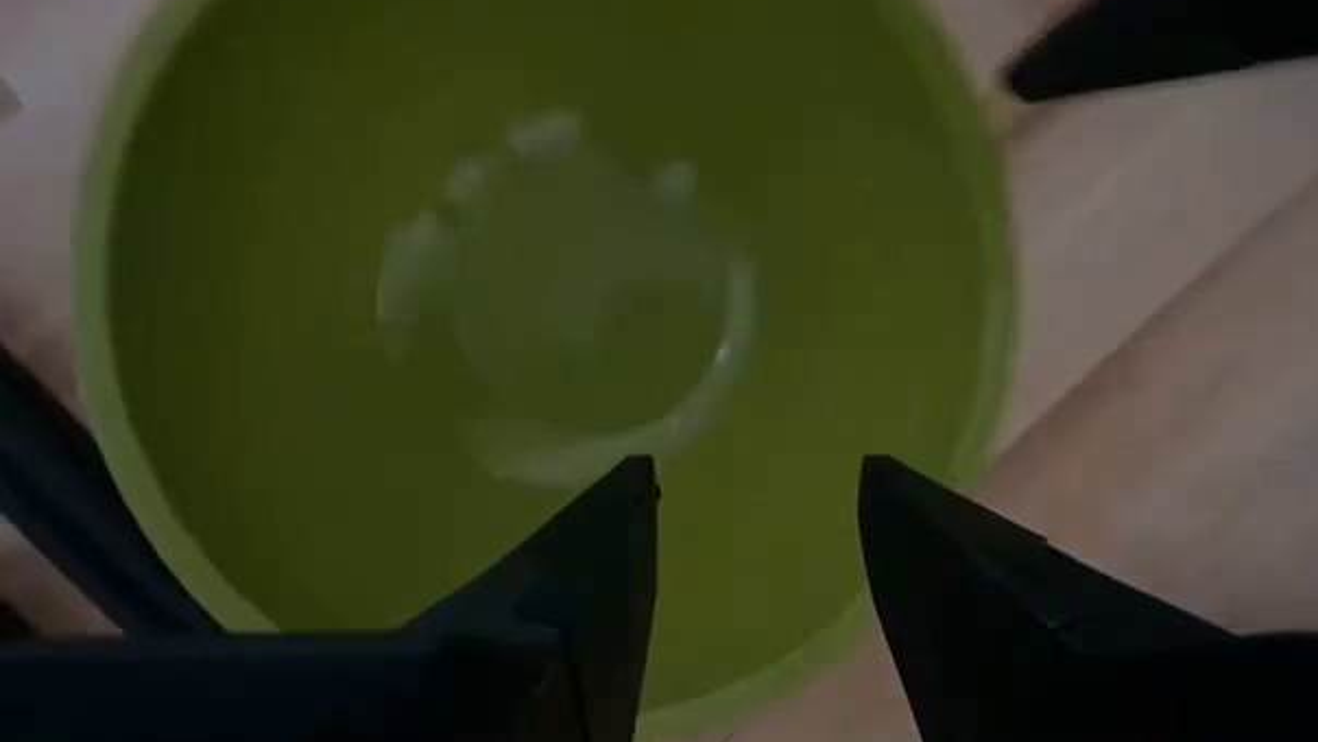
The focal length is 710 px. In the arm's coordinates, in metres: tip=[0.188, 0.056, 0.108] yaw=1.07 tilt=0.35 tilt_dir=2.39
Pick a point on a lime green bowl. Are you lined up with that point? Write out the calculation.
Lime green bowl: pixel (531, 219)
Where the gripper would land: (705, 422)
Error right in the image ≈ -0.053 m
Error up in the image ≈ 0.062 m
Image right, in the arm's axes = (cos(yaw), sin(yaw)) = (cos(1.07), sin(1.07)) = (0.480, 0.877)
Image up, in the arm's axes = (-sin(yaw), cos(yaw)) = (-0.877, 0.480)
Move = error right * image right + error up * image up = -0.053 * (0.480, 0.877) + 0.062 * (-0.877, 0.480) = (-0.080, -0.017) m
Goal = tip + move = (0.188, 0.056) + (-0.080, -0.017) = (0.108, 0.039) m
Length of the move = sqrt((-0.080)^2 + (-0.017)^2) = 0.082 m
Lined up (within 0.02 m)? 0.082 >= 0.02, so no
